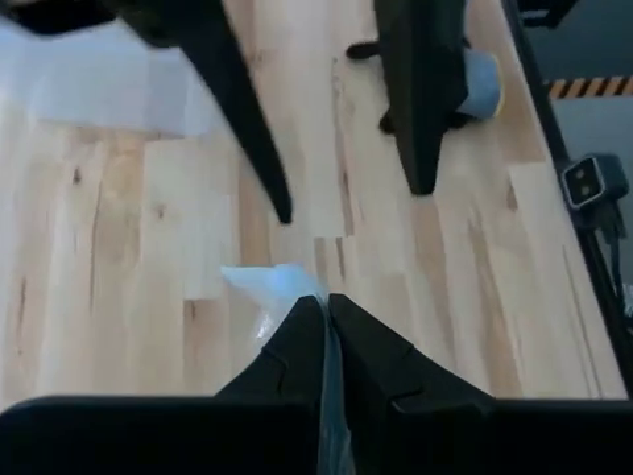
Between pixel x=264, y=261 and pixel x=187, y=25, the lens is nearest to pixel x=187, y=25.
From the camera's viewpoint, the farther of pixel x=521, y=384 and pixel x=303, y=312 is pixel x=521, y=384.
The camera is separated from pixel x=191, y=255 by 42.5 cm.
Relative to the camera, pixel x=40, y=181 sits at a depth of 43.9 cm.
